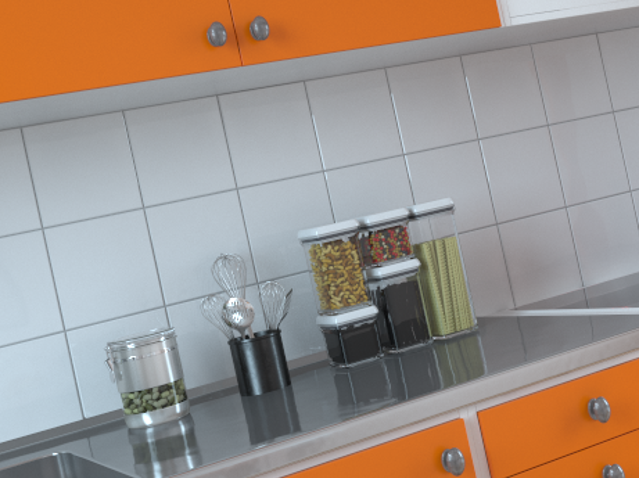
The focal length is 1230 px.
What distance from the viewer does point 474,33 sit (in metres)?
2.26

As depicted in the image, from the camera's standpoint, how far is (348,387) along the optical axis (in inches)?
79.1

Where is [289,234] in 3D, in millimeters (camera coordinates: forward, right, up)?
(2423, -58, 9)

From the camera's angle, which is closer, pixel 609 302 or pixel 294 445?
pixel 294 445

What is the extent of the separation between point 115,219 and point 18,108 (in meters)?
0.37

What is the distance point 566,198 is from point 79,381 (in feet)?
3.69

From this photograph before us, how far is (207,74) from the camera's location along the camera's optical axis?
2.03m

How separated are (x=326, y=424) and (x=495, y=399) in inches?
10.8

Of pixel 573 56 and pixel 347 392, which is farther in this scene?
pixel 573 56

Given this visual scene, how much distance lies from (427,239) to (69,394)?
0.70 m

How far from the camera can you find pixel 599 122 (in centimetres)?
275

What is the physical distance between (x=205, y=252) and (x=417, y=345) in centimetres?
44

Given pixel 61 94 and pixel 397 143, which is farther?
pixel 397 143

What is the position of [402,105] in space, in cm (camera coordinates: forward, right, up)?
(254, 17, 28)

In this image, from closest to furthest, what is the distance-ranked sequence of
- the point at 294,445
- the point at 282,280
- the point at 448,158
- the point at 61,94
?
the point at 294,445 → the point at 61,94 → the point at 282,280 → the point at 448,158

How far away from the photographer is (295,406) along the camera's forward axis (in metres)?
1.94

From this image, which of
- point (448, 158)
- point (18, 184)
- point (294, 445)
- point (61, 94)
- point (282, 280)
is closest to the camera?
point (294, 445)

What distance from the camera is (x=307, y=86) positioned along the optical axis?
2.46m

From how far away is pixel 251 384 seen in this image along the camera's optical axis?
7.10ft

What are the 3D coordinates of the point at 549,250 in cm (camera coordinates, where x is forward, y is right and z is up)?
(267, 51, -2)

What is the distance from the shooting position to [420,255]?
2.32 meters

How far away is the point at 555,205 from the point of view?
2.68m

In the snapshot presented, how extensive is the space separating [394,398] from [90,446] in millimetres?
526
